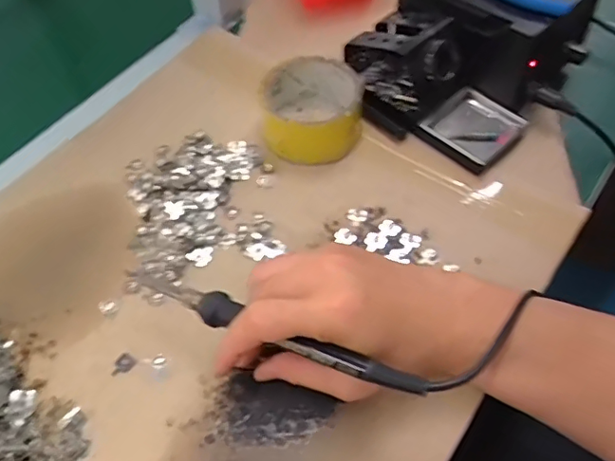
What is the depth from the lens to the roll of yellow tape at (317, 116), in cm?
46.8
